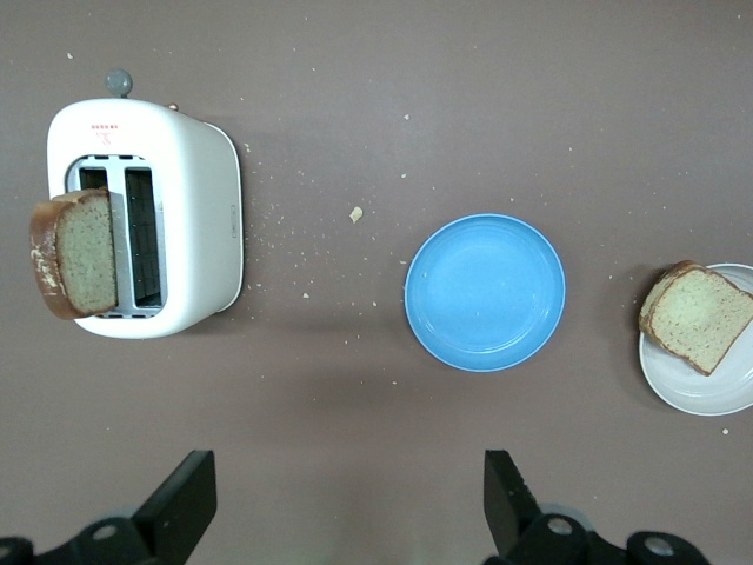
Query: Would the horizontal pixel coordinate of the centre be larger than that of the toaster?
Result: yes
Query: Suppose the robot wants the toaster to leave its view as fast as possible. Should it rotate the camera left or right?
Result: right
